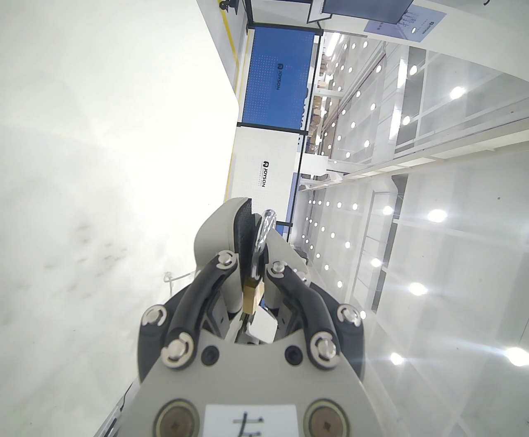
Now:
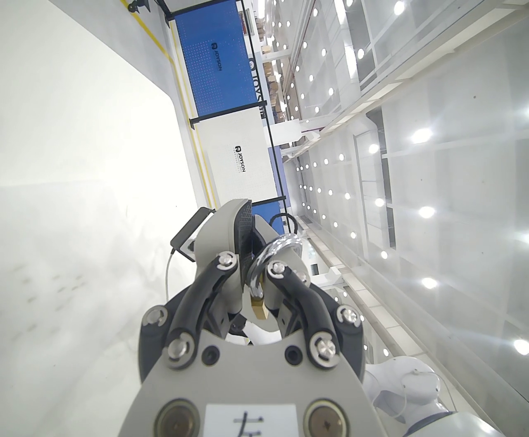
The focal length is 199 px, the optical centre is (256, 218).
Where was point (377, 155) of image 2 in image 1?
[389, 218]
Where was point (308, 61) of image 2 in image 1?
[355, 109]
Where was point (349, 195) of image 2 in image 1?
[349, 244]
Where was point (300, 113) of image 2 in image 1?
[331, 152]
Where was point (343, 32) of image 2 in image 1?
[397, 95]
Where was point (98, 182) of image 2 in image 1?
[167, 166]
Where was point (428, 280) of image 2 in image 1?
[396, 355]
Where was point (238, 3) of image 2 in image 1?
[316, 36]
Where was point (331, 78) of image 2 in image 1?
[371, 131]
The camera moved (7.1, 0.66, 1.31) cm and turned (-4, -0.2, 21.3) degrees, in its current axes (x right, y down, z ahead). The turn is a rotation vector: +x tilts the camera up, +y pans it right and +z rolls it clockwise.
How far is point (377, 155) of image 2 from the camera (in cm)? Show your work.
Match in image 1: (389, 218)
Lens distortion: small
Without the rotation = (389, 218) rotated by (4, 0.2, -21.3) degrees = (380, 155)
Shift in x = 380 - 377 = 3 px, too small to triangulate
Estimated depth ≈ 496.1 cm
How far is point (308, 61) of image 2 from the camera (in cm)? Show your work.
Match in image 1: (355, 109)
Lens distortion: too large to triangulate
Estimated depth ≈ 596.2 cm
